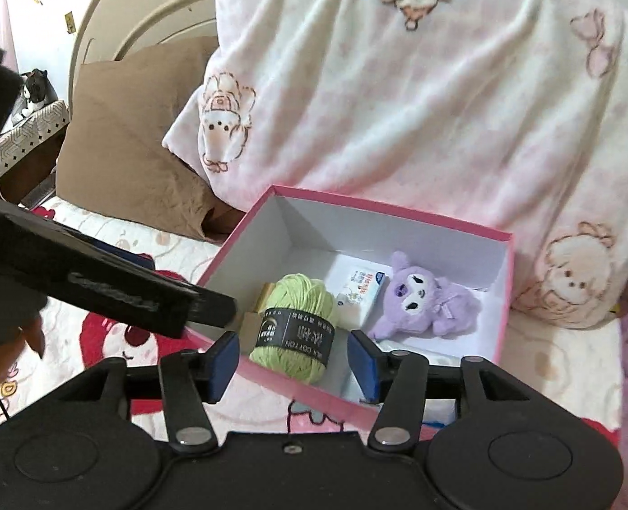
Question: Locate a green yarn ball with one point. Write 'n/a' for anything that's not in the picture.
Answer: (297, 303)

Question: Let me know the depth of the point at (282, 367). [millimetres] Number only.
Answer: 296

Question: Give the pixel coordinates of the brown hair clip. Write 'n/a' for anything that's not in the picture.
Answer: n/a

